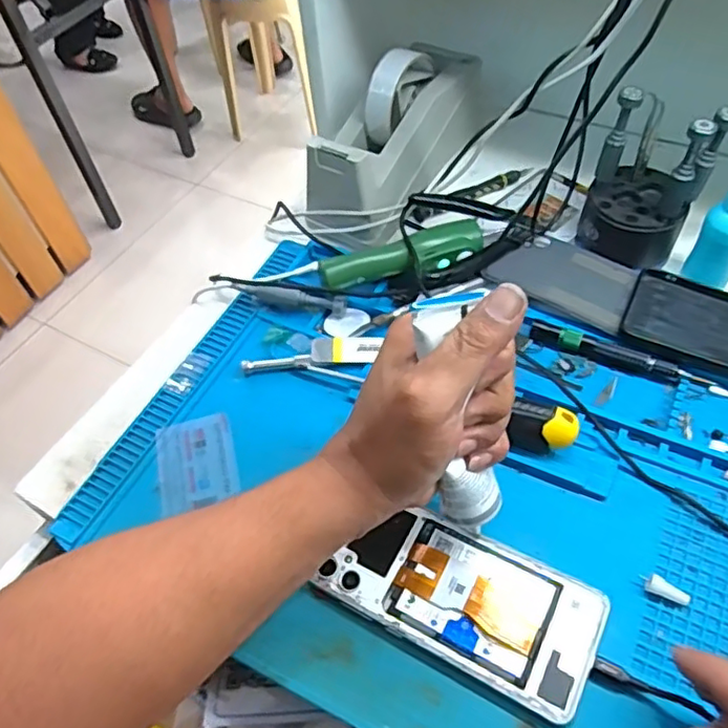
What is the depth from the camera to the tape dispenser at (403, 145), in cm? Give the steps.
Edge pixels: (473, 55), (326, 240)
Real span across the line of sight ≈ 21.2 cm
Span in pixels = sqrt((473 - 326)^2 + (240 - 55)^2) = 236 px
Focal length ≈ 630 px
Distance from the camera = focal length * real span / span in pixels = 630 * 21.2 / 236 = 56.6 cm
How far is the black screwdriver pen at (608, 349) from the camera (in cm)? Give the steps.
Edge pixels: (523, 324), (711, 386)
Real span across the line of sight ≈ 14.5 cm
Span in pixels = sqrt((711 - 523)^2 + (386 - 324)^2) = 198 px
Distance from the camera = focal length * real span / span in pixels = 630 * 14.5 / 198 = 46.1 cm
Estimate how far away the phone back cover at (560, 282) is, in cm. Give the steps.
Edge pixels: (485, 268), (620, 326)
Real span across the line of sight ≈ 11.8 cm
Span in pixels = sqrt((620 - 485)^2 + (326 - 268)^2) = 147 px
Distance from the camera = focal length * real span / span in pixels = 630 * 11.8 / 147 = 50.6 cm
